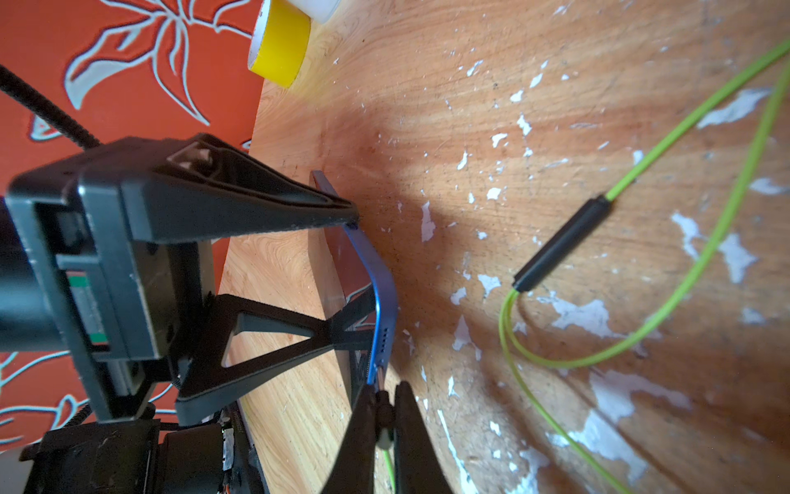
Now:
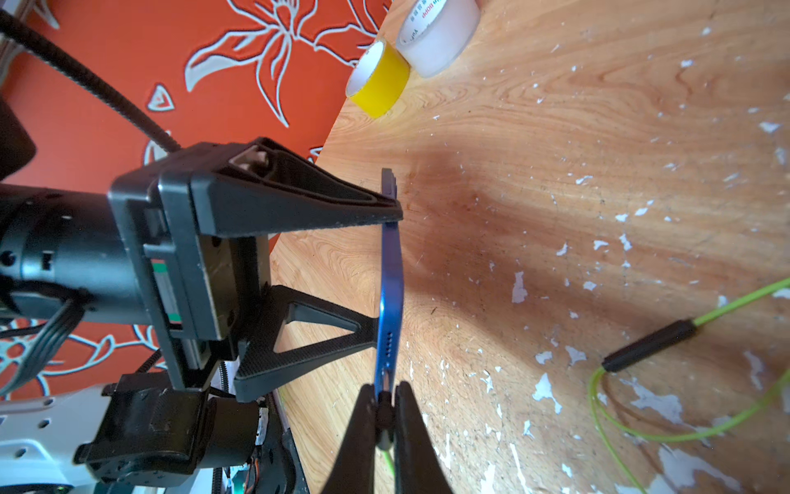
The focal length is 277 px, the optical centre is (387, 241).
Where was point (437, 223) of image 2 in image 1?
[349, 177]
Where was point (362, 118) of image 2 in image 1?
[278, 92]
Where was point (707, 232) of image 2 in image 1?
[610, 74]
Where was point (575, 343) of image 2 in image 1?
[487, 269]
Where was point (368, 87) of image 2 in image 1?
[264, 51]
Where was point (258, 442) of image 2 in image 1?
[226, 467]
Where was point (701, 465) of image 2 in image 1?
[639, 384]
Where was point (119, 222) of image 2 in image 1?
moved
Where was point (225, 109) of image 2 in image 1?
[128, 120]
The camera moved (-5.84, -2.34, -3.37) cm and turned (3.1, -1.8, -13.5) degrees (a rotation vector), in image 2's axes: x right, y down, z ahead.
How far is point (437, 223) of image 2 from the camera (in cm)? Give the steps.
Match in image 1: (349, 177)
Lens distortion: small
Without the rotation = (349, 177) rotated by (-3.1, 1.8, 13.5) degrees = (372, 187)
Parallax in x = 372 - 437 = -65 px
Pixels from centre = 372 - 387 = -15 px
Depth = (focal length · move right - pixels from centre · move ahead) / parallax = (277 · (-5.84) - (-15) · (-3.37)) / (-65) = (-1617.68 - 50.55) / (-65) = -1668.23 / (-65) = 25.7 cm
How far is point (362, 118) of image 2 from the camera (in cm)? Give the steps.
Match in image 1: (278, 92)
Lens distortion: small, but non-square pixels can throw off triangulation
Depth by eye ≈ 46.9 cm
